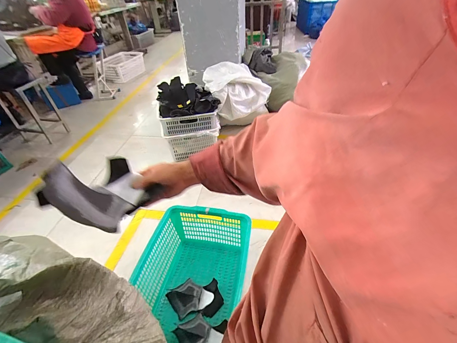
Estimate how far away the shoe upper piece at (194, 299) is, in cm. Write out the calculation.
Opposite edges: (167, 299), (223, 299)
Physical size ≈ 23.5 cm
Size in the image = 223 − 167 = 56 px
Focal length ≈ 230 px
Distance from the camera = focal length × physical size / size in the image = 230 × 23.5 / 56 = 96.5 cm
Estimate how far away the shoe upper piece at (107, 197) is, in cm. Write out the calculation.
Opposite edges: (35, 193), (160, 193)
Physical size ≈ 22.7 cm
Size in the image = 160 − 35 = 125 px
Distance from the camera = focal length × physical size / size in the image = 230 × 22.7 / 125 = 41.8 cm
